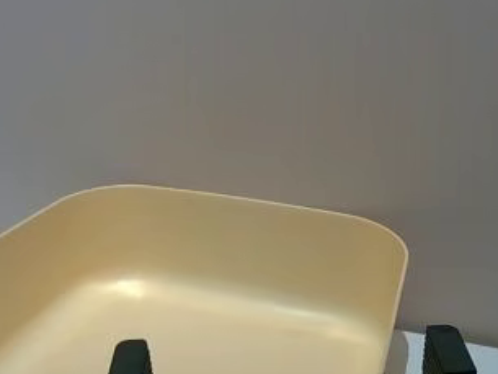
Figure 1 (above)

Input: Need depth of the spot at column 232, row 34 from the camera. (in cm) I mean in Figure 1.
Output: around 43.0 centimetres
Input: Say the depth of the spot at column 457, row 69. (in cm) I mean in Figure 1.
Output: around 39.1 centimetres
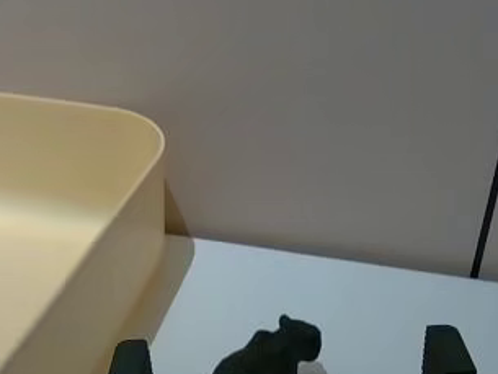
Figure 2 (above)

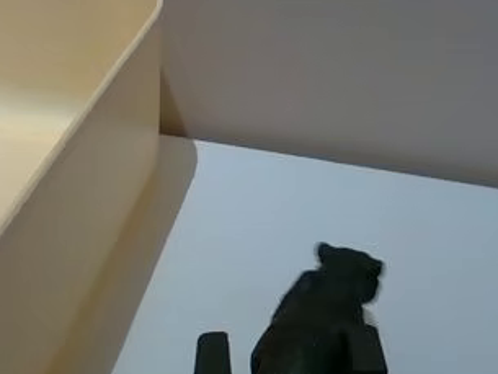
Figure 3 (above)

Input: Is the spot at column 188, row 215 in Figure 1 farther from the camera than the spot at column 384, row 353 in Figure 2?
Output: yes
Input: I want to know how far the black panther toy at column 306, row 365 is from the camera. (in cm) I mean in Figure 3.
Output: around 16.1 centimetres
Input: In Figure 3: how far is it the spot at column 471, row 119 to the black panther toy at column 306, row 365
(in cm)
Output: around 17.7 centimetres
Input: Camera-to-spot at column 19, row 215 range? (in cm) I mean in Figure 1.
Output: around 55.0 centimetres
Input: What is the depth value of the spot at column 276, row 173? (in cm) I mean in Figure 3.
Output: around 29.4 centimetres
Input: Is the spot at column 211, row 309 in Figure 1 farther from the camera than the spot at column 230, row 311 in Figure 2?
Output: yes
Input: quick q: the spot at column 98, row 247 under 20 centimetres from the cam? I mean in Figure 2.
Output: no
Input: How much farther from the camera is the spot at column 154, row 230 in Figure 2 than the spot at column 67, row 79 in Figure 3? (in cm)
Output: 5.5 centimetres
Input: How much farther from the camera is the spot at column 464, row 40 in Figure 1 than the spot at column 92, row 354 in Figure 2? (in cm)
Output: 8.9 centimetres
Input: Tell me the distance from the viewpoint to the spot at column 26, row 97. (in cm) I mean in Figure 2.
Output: around 40.2 centimetres
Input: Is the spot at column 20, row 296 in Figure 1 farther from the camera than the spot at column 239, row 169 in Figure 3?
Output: yes
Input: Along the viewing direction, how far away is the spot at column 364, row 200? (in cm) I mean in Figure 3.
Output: around 28.4 centimetres
